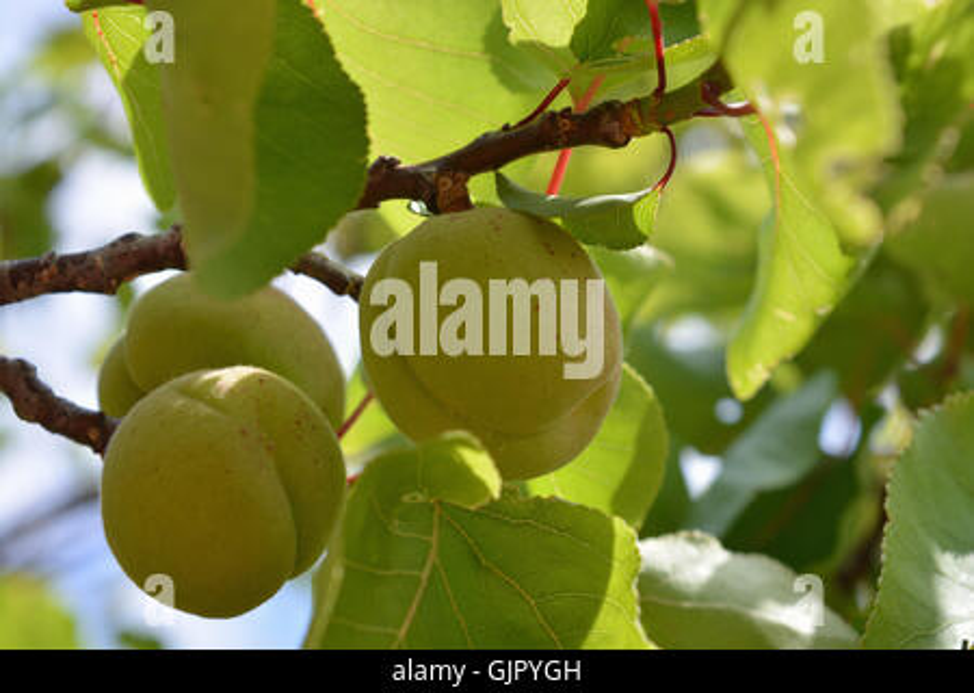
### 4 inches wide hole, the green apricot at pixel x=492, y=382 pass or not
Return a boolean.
True

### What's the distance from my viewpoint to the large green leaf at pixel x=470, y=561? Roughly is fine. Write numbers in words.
Twelve inches.

